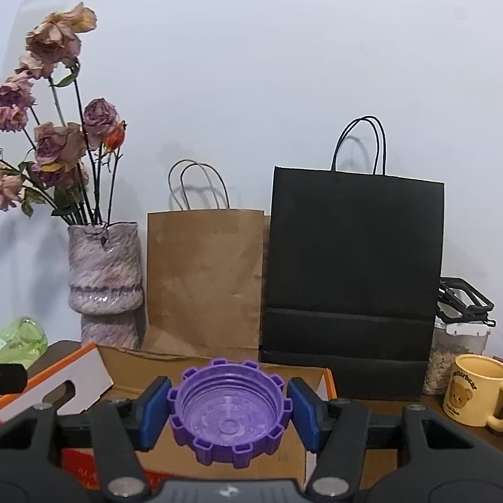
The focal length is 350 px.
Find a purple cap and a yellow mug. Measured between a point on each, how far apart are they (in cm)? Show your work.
Purple cap: at (230, 411), depth ≈ 13.5 cm
Yellow mug: at (479, 381), depth ≈ 36.6 cm
Gap across the image ≈ 33.6 cm
Depth gap = 36.6 − 13.5 = 23.1 cm
Distance = √(gap across the image² + depth gap²) = √(33.6² + 23.1²) = 40.8 cm
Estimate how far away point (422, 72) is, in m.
0.453
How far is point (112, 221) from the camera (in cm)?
63.5
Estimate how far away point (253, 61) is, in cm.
51.3
